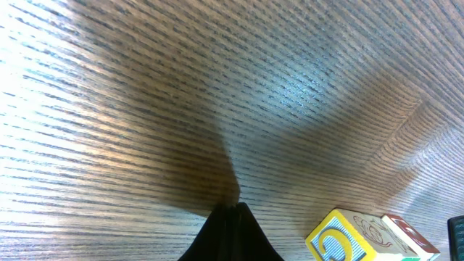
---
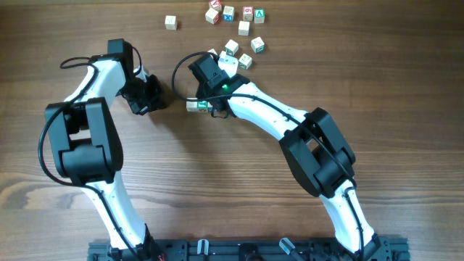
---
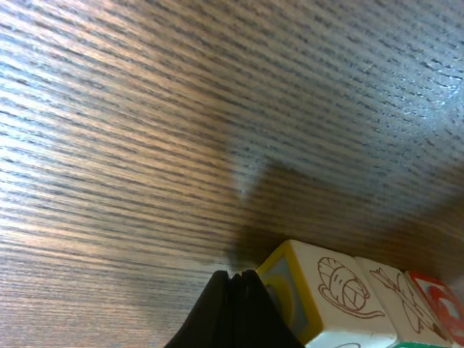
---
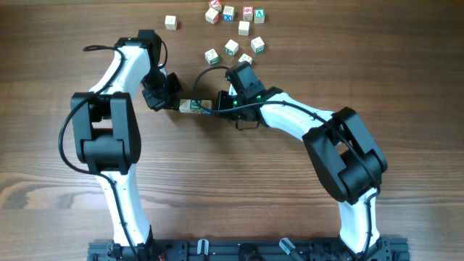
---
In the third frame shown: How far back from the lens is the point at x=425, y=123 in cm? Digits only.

8

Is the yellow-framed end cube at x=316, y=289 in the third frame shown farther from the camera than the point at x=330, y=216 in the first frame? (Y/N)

N

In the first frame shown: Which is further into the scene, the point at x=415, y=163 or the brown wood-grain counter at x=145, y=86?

point at x=415, y=163

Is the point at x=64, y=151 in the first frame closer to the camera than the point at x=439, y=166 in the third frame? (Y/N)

Y

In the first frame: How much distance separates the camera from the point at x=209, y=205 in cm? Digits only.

9

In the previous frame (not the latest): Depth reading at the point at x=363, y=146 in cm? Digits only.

8

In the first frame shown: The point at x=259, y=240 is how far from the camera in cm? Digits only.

6

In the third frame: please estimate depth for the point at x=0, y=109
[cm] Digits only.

6

